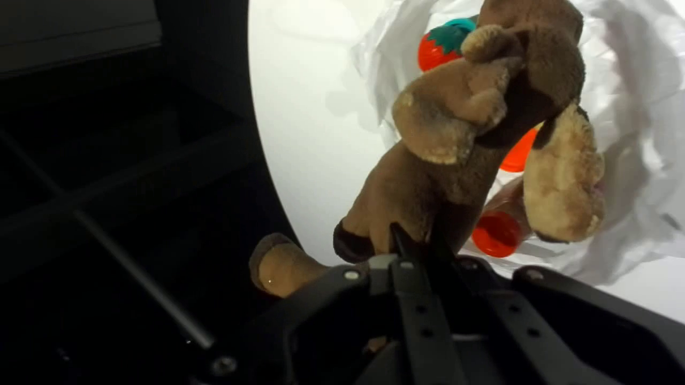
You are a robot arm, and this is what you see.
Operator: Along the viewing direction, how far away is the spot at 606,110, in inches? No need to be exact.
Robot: About 14 inches.
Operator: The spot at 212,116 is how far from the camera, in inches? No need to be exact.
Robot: About 73 inches.
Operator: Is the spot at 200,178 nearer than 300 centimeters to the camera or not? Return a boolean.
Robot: True
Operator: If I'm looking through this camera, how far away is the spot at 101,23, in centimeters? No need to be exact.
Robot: About 183 centimeters.
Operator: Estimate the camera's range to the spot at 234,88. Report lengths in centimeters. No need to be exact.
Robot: About 174 centimeters.
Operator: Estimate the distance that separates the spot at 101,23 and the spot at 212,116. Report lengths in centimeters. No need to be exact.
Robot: About 66 centimeters.
